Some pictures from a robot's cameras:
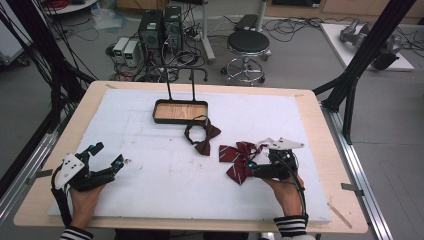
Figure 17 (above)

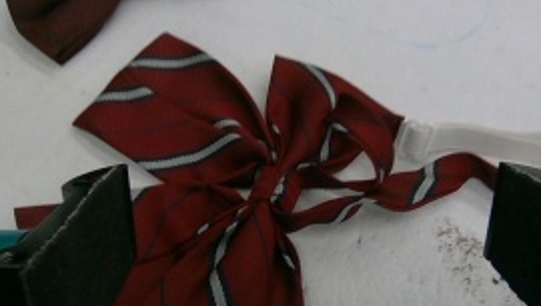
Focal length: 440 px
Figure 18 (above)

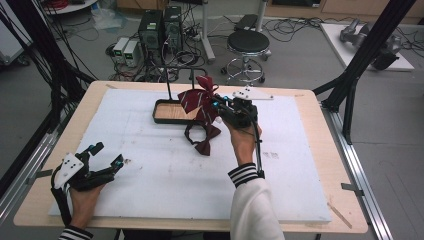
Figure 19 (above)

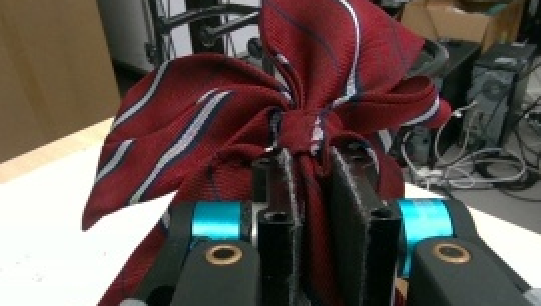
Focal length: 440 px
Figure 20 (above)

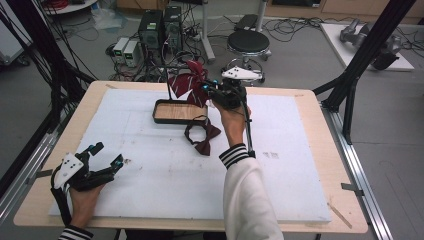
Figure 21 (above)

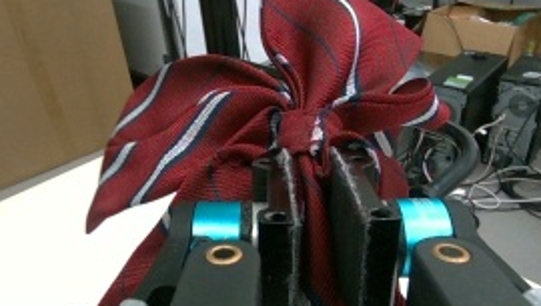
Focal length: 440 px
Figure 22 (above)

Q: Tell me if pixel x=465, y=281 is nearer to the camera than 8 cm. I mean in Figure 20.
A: yes
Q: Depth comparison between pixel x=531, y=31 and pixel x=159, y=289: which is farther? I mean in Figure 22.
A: Pixel x=531, y=31 is further.
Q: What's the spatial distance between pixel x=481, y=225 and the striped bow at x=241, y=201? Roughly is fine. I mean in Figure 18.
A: That's roughly 9 cm.
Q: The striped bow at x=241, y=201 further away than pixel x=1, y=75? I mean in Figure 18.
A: no
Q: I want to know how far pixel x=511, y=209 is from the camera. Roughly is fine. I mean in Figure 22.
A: Close to 142 cm.
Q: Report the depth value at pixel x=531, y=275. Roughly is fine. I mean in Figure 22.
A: Depth: 118 cm.
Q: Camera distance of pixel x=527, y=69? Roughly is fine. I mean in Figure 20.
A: Around 158 cm.
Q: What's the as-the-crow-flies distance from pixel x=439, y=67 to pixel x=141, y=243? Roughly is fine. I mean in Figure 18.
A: Around 16 cm.
